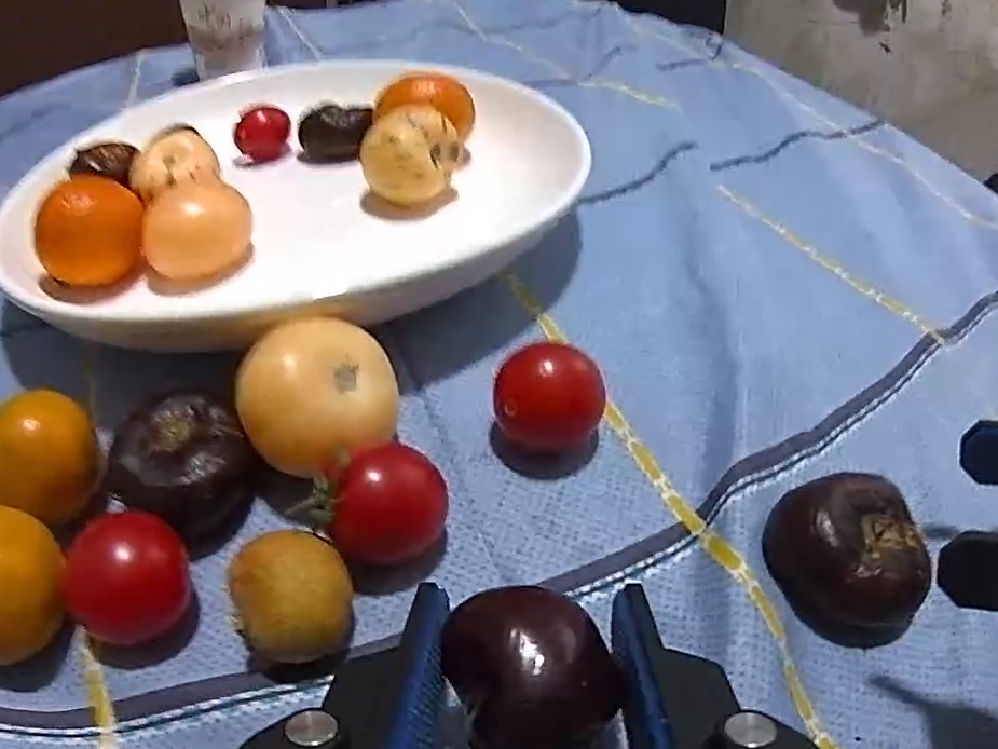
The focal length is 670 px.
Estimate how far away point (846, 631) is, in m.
0.15
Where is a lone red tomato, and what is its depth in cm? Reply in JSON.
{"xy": [547, 395], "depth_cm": 16.9}
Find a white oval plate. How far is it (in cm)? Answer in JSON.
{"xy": [322, 315], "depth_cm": 16.6}
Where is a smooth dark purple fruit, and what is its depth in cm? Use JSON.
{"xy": [531, 676], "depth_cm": 10.3}
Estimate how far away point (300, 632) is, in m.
0.13
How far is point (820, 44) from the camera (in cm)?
133.2
